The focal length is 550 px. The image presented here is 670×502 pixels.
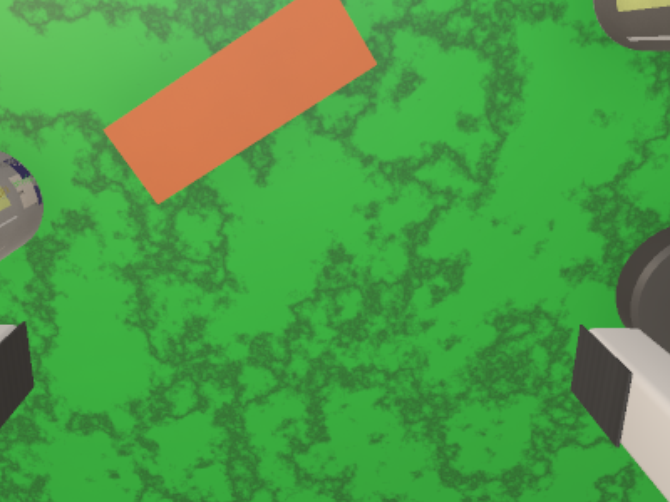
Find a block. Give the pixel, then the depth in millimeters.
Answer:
(242, 92), 276 millimeters

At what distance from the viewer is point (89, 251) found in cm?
33.9

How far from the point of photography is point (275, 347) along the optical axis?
367mm

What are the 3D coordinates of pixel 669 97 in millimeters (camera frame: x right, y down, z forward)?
(192, -89, 318)

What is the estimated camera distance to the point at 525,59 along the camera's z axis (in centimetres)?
30.7

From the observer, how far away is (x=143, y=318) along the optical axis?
0.357 m

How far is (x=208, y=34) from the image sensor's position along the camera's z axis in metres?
0.295

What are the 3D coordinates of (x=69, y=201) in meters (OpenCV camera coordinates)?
(-0.164, -0.030, 0.326)

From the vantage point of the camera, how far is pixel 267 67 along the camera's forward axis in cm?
27.2

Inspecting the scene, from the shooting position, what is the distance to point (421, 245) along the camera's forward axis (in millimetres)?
345

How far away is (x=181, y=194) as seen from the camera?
328 millimetres
